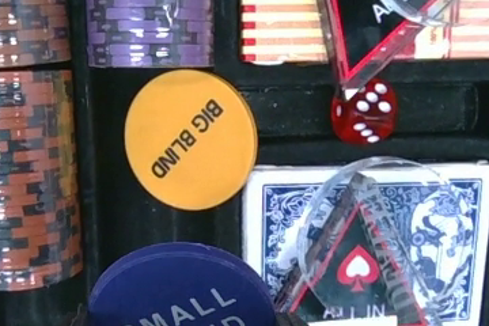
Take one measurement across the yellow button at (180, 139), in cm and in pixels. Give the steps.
Physical size: about 4.6 cm
Endpoints: (125, 139), (257, 139)
Size in the image = 257 - 125 = 132 px
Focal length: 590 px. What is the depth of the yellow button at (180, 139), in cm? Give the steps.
Distance from the camera = focal length * physical size / size in the image = 590 * 4.6 / 132 = 20.6 cm
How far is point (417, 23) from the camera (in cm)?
18.5
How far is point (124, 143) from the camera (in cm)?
20.8
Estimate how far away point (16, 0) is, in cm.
16.5
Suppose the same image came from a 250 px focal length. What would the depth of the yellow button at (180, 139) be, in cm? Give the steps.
Distance from the camera = focal length * physical size / size in the image = 250 * 4.6 / 132 = 8.7 cm
